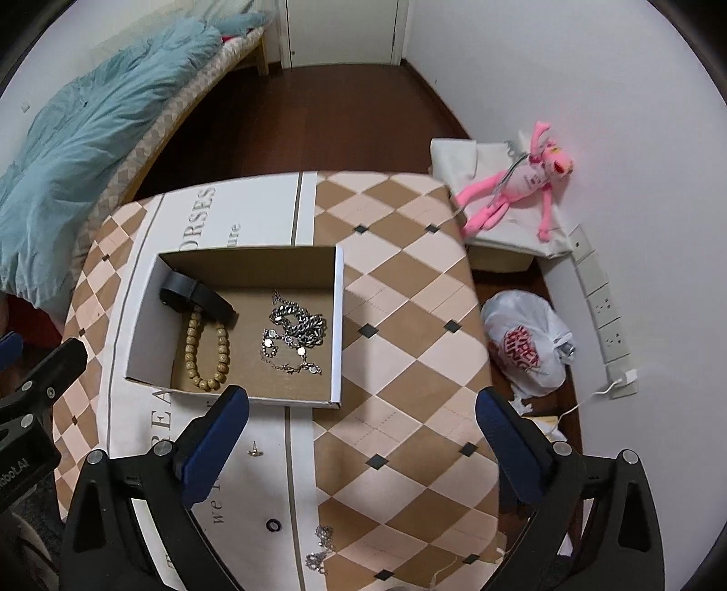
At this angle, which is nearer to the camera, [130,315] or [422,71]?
[130,315]

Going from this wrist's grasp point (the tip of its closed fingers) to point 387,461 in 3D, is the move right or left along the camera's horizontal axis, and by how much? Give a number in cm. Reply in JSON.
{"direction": "right", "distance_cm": 2.1}

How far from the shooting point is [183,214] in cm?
31.0

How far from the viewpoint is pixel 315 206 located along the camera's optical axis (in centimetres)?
31.6

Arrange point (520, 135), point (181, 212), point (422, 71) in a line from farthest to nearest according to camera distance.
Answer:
point (422, 71), point (520, 135), point (181, 212)

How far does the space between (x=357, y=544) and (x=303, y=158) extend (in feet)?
3.86

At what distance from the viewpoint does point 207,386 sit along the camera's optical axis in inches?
8.74

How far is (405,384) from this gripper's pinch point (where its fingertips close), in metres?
0.12

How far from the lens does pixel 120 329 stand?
242mm

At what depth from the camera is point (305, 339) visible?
0.816 ft

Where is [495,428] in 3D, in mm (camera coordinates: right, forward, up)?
(49, 87, -44)

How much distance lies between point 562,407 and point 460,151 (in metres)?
0.82

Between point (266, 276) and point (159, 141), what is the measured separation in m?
0.63

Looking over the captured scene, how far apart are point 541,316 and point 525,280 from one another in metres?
0.20

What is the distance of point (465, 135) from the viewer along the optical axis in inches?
40.99

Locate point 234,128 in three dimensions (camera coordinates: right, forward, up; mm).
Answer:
(-647, 1107, 922)

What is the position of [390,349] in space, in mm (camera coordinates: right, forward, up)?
(26, 252, -37)

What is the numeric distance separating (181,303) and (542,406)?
0.83 metres

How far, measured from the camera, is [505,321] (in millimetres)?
621

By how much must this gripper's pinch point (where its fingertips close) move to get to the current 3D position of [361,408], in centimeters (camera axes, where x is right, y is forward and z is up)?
(-0.1, 10.1, -4.8)

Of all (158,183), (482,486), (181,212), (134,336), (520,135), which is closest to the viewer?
(134,336)

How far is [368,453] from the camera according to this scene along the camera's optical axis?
0.21 metres

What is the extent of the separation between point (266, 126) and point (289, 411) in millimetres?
1379

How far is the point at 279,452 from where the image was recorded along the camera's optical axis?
211mm

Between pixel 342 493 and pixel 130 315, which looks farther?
pixel 130 315

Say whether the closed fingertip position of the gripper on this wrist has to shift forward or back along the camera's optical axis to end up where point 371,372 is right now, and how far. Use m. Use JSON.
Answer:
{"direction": "forward", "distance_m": 0.114}
